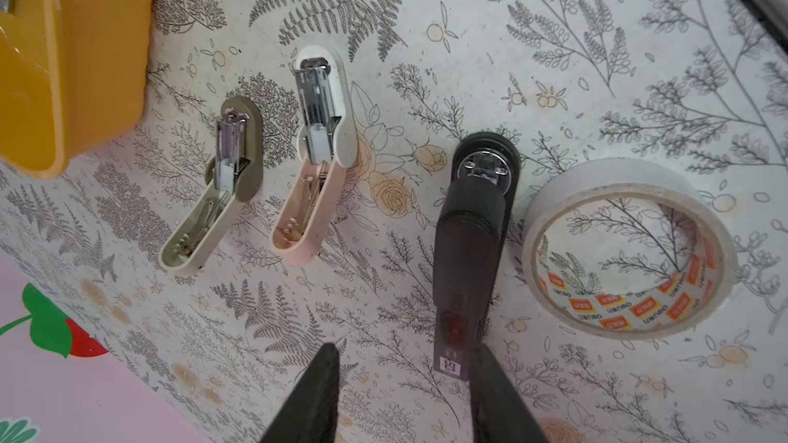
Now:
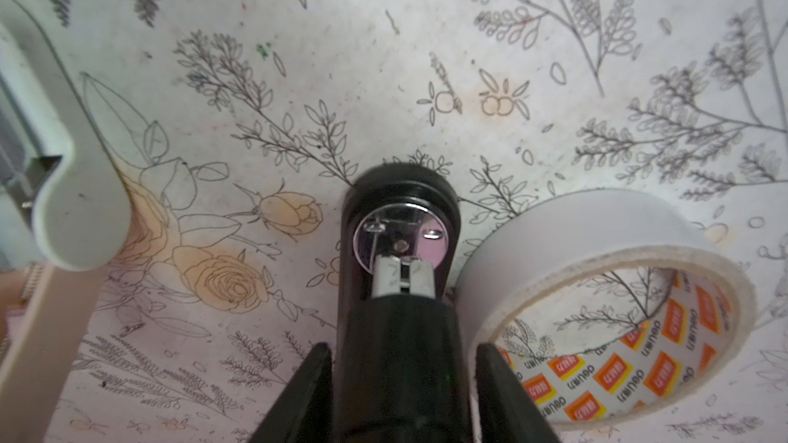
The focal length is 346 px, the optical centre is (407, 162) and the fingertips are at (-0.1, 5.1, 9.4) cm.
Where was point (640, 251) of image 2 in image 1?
[628, 185]
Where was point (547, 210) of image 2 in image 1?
[581, 168]
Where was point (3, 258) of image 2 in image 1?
[315, 158]
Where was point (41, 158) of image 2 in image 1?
[334, 117]
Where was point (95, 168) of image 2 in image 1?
[350, 124]
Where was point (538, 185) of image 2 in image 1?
[576, 152]
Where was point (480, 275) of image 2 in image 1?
[535, 208]
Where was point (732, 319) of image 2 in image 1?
[716, 252]
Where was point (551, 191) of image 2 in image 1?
[586, 157]
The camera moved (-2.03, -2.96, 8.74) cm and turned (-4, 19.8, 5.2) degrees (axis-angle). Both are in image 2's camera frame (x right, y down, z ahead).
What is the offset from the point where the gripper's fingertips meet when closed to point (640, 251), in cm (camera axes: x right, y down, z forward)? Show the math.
Match in image 1: (628, 185)
Lens distortion: small
Corrected for the turn = (628, 185) rotated by (4, -19.8, -5.2) degrees = (485, 147)
Parallax in x = 485 - 640 = -155 px
Pixels from centre = 485 - 407 = 78 px
Depth = (focal length * move right - pixels from centre * move ahead) / parallax = (346 * (-2.03) - 78 * 8.74) / (-155) = (-702.38 - 681.72) / (-155) = -1384.1 / (-155) = 8.9 cm
Right of the camera ~ 6.0 cm
Down from the camera ~ 2.1 cm
Offset = (right, down, depth) - fingertips = (6.0, 2.1, 8.9) - (-0.1, 5.1, 9.4) = (6.1, -3.0, -0.5) cm
Between the fingers? no
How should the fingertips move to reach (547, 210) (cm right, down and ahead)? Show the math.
Match in image 1: (581, 168)
Lens distortion: small
Corrected for the turn = (581, 168) rotated by (4, -19.8, -5.2) degrees = (448, 135)
Parallax in x = 448 - 547 = -99 px
Pixels from centre = 448 - 407 = 41 px
Depth = (focal length * move right - pixels from centre * move ahead) / parallax = (346 * (-2.03) - 41 * 8.74) / (-99) = (-702.38 - 358.34) / (-99) = -1060.72 / (-99) = 10.7 cm
Right of the camera = (x - centre x) * depth / focal length = (547 - 407) * 10.7 / 346 = 4.3 cm
Down from the camera = (y - centre y) * depth / focal length = (210 - 162) * 10.7 / 346 = 1.5 cm
Offset = (right, down, depth) - fingertips = (4.3, 1.5, 10.7) - (-0.1, 5.1, 9.4) = (4.4, -3.6, 1.3) cm
Between the fingers? no
